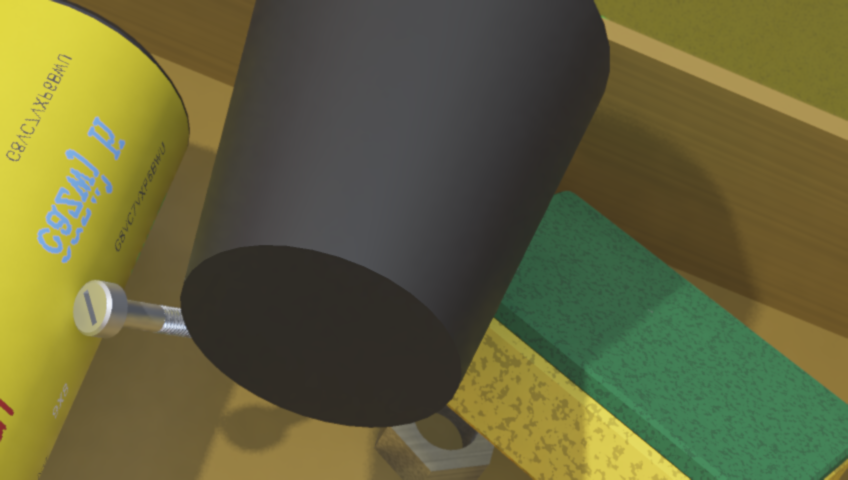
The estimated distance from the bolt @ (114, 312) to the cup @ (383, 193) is 3 in.
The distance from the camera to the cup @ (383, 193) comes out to 12 in.
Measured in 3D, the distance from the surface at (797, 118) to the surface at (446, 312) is 5 in.
